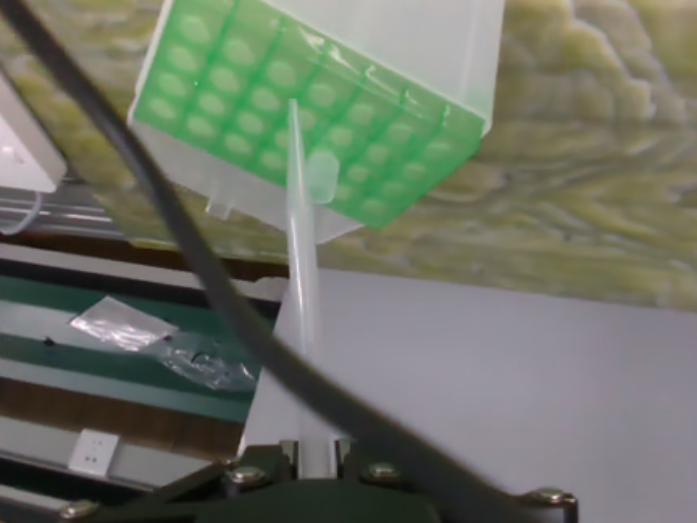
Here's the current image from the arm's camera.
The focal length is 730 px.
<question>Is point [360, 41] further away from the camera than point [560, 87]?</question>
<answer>No</answer>
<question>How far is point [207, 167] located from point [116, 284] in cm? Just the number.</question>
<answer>82.5</answer>
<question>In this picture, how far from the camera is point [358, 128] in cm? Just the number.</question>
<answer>27.8</answer>
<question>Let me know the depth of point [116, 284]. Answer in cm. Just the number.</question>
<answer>115.3</answer>
